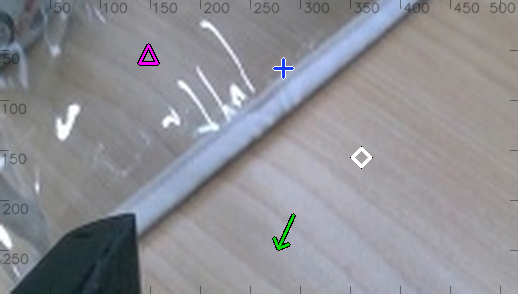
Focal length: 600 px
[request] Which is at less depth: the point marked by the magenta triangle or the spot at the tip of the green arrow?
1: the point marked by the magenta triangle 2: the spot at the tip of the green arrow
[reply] 2
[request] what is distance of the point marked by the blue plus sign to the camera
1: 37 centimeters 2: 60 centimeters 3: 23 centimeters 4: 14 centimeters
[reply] 3
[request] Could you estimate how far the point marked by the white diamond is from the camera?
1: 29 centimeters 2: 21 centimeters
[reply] 2
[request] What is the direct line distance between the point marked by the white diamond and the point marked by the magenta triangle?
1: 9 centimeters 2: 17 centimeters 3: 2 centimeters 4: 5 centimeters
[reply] 1
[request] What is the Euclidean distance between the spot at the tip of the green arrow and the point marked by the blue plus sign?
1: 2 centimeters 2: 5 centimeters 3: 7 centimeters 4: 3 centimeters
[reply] 3
